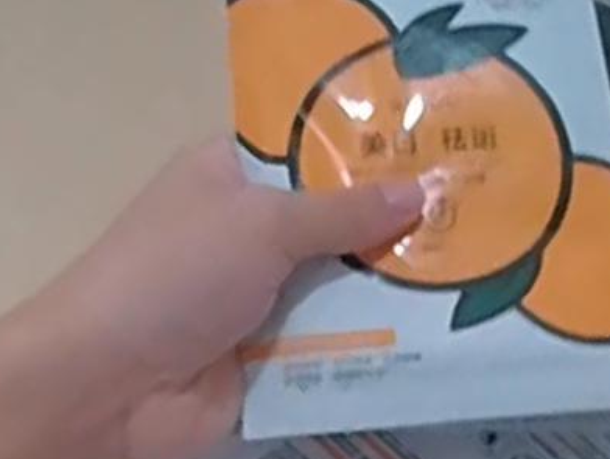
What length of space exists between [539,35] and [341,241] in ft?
0.357

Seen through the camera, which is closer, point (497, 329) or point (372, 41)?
point (497, 329)

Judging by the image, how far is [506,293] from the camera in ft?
1.183

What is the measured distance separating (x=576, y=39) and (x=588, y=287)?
9.1cm

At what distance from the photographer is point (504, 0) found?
0.400 meters

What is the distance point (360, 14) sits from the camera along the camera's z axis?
39.8 centimetres

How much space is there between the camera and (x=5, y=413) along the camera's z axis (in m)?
0.311

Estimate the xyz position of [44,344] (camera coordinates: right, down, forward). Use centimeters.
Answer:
(-6.9, 3.0, 31.9)

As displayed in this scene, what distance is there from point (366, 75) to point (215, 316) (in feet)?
0.351

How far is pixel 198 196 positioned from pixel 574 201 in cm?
12.3

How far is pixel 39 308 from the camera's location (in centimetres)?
32.8

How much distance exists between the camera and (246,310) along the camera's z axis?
33.5cm

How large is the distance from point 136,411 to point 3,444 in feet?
0.119

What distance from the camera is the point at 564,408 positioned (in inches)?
13.84

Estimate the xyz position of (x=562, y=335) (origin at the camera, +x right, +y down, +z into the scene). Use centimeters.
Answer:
(8.0, 3.3, 35.4)

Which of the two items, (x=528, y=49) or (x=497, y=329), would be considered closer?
(x=497, y=329)

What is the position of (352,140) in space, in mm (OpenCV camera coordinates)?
(16, -30, 384)

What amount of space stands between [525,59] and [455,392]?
120mm

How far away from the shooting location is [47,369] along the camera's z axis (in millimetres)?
316

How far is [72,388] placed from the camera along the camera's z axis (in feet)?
1.039
